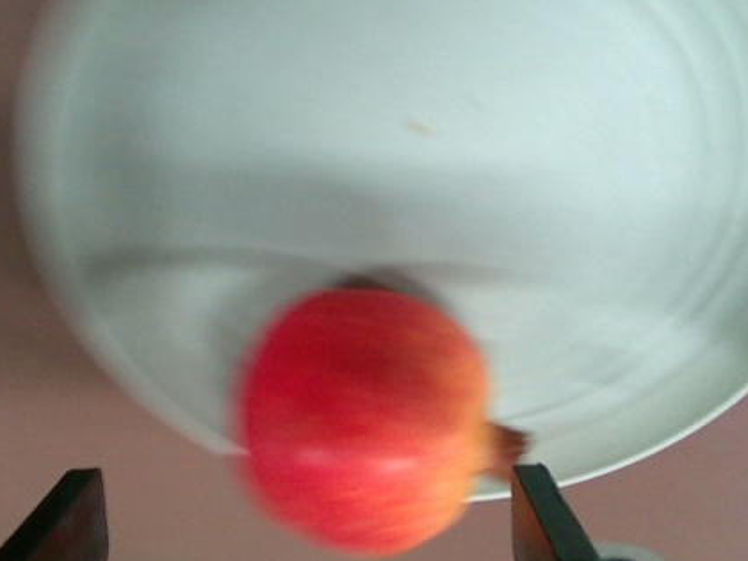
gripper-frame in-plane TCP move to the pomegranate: Right by 12 mm, then up by 9 mm
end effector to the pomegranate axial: 15 mm
